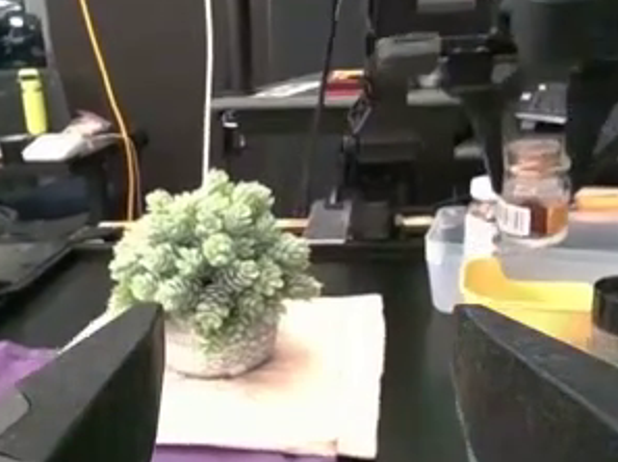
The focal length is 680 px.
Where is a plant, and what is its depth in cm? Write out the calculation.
Pixel: (207, 261)
Endpoints: (113, 303), (279, 229)
Apparent size = √((279 − 113)² + (303 − 229)²) = 182 px
Physical size ≈ 12.7 cm
Distance from the camera = focal length × physical size ÷ apparent size = 680 × 12.7 ÷ 182 = 47.5 cm
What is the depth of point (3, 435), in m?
0.064
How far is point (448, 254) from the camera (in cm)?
58.9
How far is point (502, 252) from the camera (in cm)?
57.3
